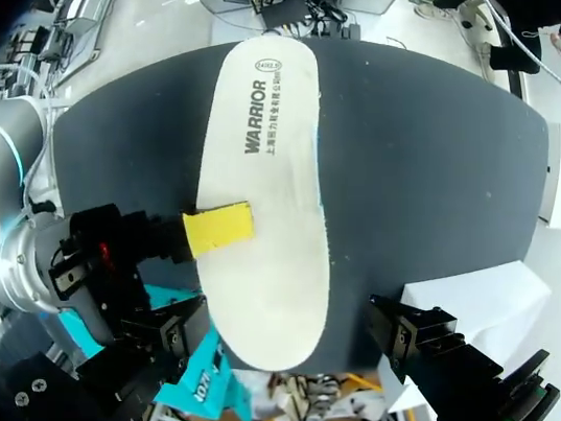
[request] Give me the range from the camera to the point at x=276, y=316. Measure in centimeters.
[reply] 13.5 cm
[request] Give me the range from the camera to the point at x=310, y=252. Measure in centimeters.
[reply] 13.0 cm
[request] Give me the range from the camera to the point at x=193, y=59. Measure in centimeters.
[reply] 24.7 cm
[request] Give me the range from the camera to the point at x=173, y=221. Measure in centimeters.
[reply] 10.7 cm
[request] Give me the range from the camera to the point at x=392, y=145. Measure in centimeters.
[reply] 26.3 cm
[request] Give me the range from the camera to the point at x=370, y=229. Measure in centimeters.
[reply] 30.4 cm
